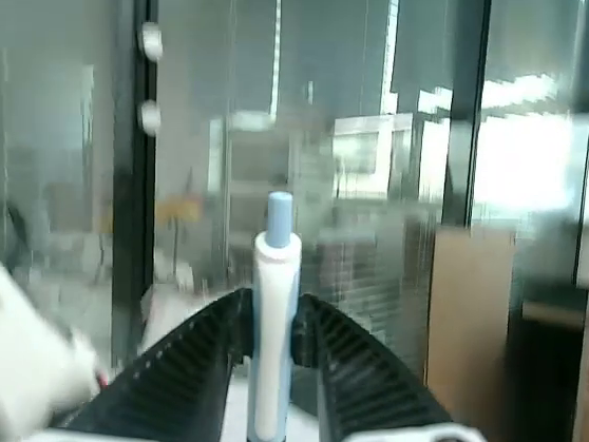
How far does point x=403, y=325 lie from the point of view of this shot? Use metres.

It's roughly 1.222 m from the lens.

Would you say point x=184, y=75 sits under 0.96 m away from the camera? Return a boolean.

True

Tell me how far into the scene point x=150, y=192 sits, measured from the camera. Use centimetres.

I'd say 72.9 cm.

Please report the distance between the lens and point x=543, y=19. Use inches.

It's 62.3 in away.

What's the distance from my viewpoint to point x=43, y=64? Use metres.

Approximately 0.640 m.

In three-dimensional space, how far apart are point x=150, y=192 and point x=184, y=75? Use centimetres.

My estimate is 19.4 cm.

